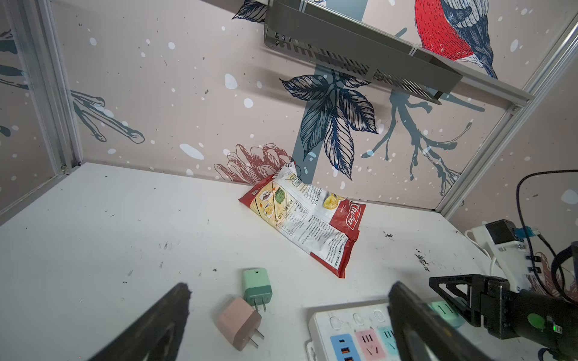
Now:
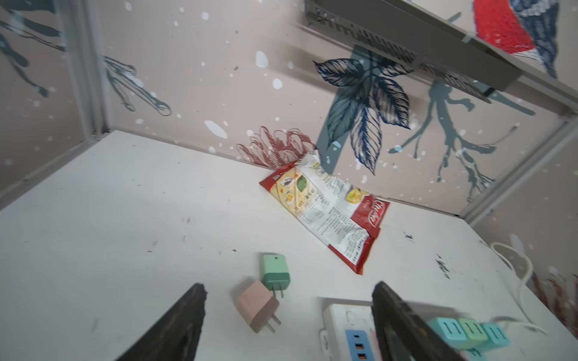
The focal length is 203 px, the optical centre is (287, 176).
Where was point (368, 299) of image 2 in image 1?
[352, 300]
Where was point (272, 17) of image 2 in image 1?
[237, 42]
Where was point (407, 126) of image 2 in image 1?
[375, 131]
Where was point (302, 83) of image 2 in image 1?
[272, 100]
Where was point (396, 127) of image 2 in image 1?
[365, 133]
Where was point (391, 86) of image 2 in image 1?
[355, 96]
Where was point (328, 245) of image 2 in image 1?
[309, 252]
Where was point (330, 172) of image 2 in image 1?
[309, 182]
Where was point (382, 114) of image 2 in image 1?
[351, 122]
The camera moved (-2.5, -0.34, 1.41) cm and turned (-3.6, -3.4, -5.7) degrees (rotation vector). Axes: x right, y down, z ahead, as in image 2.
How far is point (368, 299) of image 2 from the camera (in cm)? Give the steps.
Same point in image 1: (352, 300)
Lens distortion: small, but non-square pixels can throw off triangulation
Depth by eye ≈ 36.3 cm
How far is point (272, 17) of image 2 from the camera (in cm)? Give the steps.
Same point in image 1: (237, 42)
Lens distortion: small, but non-square pixels can throw off triangulation
Depth by eye ≈ 43.3 cm
